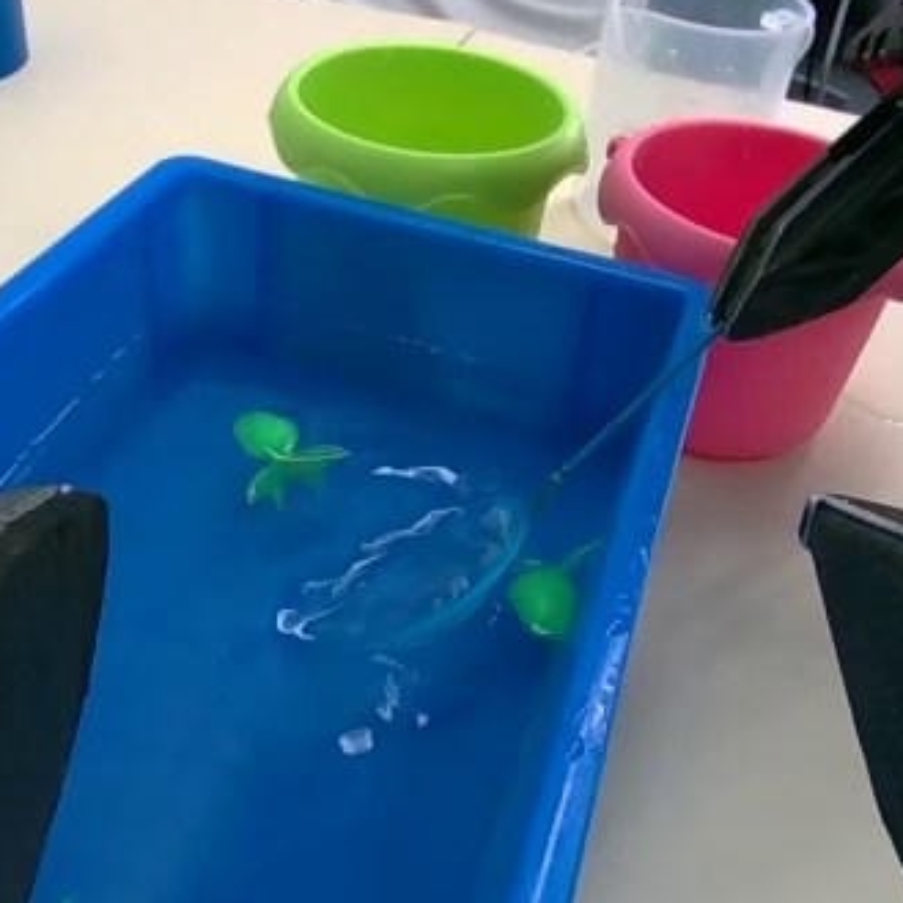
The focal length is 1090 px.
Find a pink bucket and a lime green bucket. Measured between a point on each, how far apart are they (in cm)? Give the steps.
Pink bucket: at (684, 185), depth ≈ 41.3 cm
Lime green bucket: at (440, 130), depth ≈ 45.0 cm
Difference across the image ≈ 9.8 cm
Depth difference = 45.0 − 41.3 = 3.7 cm
Total distance = √(difference across the image² + depth difference²) = √(9.8² + 3.7²) = 10.5 cm
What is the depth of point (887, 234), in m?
0.259
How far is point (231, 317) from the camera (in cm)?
38.7
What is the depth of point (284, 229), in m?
0.359
